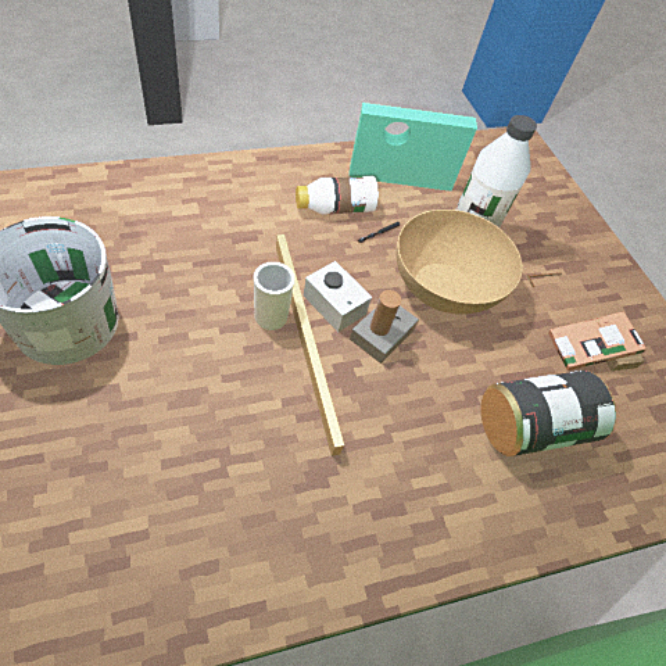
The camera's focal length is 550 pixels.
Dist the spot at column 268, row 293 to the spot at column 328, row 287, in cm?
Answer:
8.8
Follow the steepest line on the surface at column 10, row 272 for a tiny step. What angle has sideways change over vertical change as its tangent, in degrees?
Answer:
3
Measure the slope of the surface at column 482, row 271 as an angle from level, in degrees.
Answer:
46
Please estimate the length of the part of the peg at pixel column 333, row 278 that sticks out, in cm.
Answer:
0.6
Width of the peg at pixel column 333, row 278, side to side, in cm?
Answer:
2.3
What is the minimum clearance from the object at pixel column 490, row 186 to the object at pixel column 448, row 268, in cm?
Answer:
0.6
